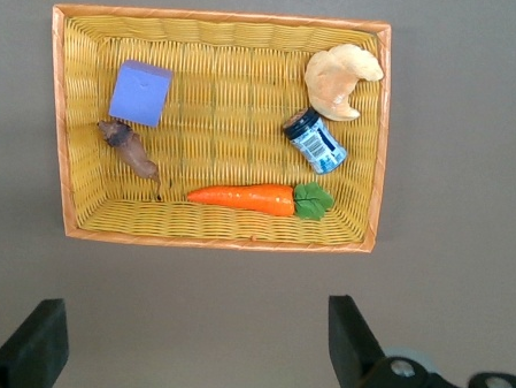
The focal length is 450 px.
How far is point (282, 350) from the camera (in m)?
0.652
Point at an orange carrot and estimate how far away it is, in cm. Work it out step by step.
Location: (274, 199)
Edge pixels: (187, 200), (293, 200)
Size in the image = 293 - 187 = 106 px
Physical size ≈ 14.1 cm
Depth = focal length · physical size / size in the image = 450 · 14.1 / 106 = 59.9 cm
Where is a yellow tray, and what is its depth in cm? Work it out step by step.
Location: (238, 65)
Edge pixels: (56, 121), (386, 138)
Size in the image = √((386 - 56)² + (138 - 121)²) = 330 px
Physical size ≈ 39.5 cm
Depth = focal length · physical size / size in the image = 450 · 39.5 / 330 = 53.9 cm
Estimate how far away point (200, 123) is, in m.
0.592
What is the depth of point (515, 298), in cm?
64.1
